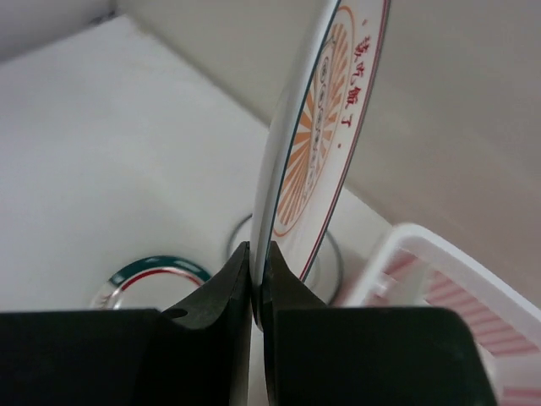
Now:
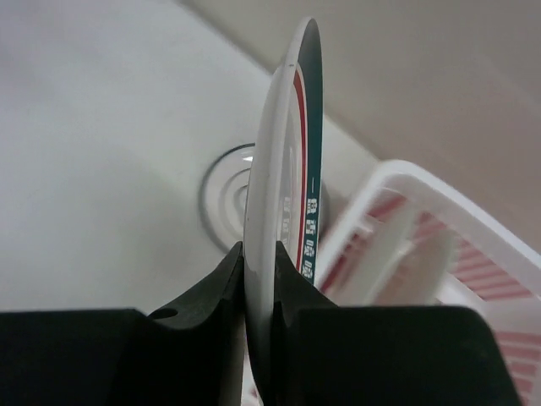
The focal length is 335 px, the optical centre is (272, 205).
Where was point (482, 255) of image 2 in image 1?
[488, 310]
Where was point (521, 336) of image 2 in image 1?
[533, 391]
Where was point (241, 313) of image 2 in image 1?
on the gripper
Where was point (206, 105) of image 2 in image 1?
[233, 171]
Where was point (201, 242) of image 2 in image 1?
hidden
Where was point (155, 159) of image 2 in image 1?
[187, 218]
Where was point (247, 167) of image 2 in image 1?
hidden
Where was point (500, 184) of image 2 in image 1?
[497, 245]
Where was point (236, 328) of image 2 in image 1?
on the gripper
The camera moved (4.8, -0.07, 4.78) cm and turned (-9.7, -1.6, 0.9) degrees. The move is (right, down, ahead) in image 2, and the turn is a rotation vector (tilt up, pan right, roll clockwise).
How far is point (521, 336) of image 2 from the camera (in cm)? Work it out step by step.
In image 1: (533, 391)
Lens distortion: small
Corrected for the turn = (533, 391) rotated by (9.7, 1.6, -0.9) degrees = (531, 322)
Shift in y = 322 - 336 = -14 px
Pixels from centre = 322 - 205 = 117 px
Depth = (focal length * move down - pixels from centre * move ahead) / shift = (335 * (-0.07) - 117 * 4.78) / (-14) = (-23.45 - 559.26) / (-14) = -582.71 / (-14) = 41.6 cm
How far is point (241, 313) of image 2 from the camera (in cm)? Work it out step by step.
In image 1: it moves with the camera, so can't triangulate
Estimated depth ~ 9.8 cm
